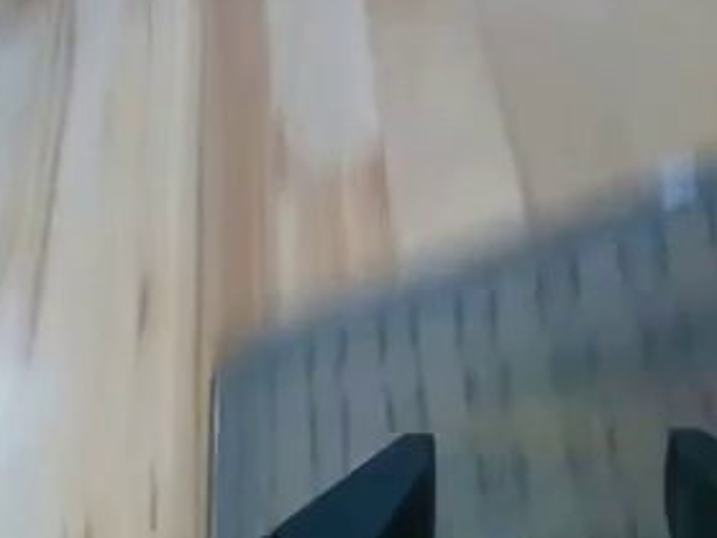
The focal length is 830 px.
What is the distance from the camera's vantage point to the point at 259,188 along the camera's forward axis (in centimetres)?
31.5

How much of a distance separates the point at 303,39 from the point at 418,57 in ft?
0.203

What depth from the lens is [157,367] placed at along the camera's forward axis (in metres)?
0.296

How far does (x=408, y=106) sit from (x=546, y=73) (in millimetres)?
51

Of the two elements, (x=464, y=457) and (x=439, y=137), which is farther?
(x=439, y=137)

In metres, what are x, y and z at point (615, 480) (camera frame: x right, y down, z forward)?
(0.063, 0.051, 0.193)

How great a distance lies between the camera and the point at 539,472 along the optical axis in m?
0.204

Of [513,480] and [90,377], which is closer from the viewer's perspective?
[513,480]

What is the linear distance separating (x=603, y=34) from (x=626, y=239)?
7.9 cm

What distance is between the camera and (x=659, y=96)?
242 millimetres

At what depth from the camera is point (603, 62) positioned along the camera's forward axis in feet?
0.852

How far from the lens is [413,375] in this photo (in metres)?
0.239

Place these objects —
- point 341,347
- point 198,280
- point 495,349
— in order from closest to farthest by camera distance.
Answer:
point 495,349
point 341,347
point 198,280

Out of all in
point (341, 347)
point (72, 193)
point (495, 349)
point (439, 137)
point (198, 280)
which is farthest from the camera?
point (72, 193)

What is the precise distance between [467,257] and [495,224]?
0.013 meters

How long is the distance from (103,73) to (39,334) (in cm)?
13.7

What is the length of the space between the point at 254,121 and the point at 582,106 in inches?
5.34

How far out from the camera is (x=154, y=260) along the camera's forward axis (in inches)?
12.82

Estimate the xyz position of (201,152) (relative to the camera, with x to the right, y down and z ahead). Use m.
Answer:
(-0.060, -0.045, 0.344)

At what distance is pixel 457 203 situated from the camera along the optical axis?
0.860 feet

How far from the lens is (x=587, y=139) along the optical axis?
24.8 cm

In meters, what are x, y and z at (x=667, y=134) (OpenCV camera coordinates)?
(0.090, -0.039, 0.234)

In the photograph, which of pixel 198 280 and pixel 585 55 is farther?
pixel 198 280
